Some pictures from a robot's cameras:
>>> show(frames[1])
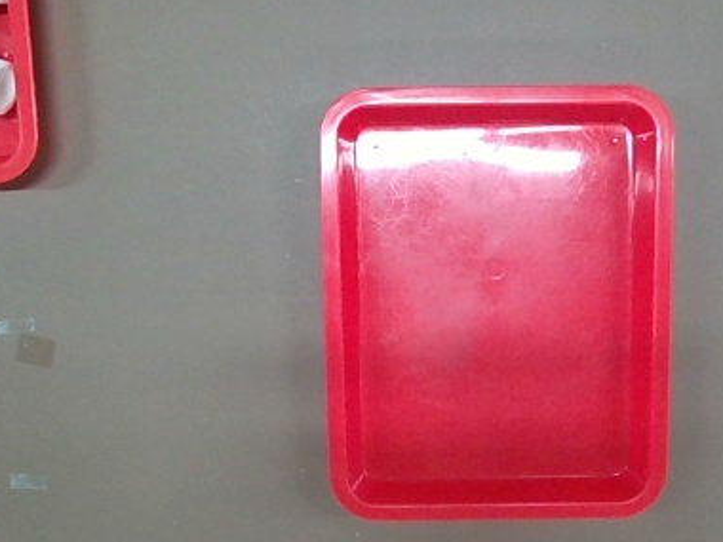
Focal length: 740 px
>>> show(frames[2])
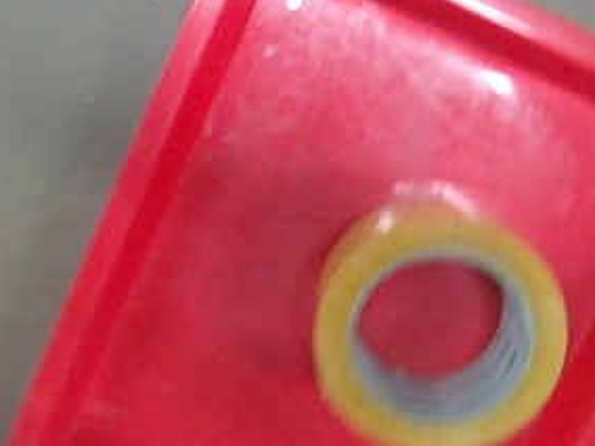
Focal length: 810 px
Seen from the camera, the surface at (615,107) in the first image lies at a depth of 21 in.
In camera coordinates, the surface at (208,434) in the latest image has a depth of 17 in.
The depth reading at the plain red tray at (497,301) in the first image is 23 in.
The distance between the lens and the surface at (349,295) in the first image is 23 in.
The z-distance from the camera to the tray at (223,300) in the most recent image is 16 in.
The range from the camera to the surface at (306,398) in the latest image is 17 in.
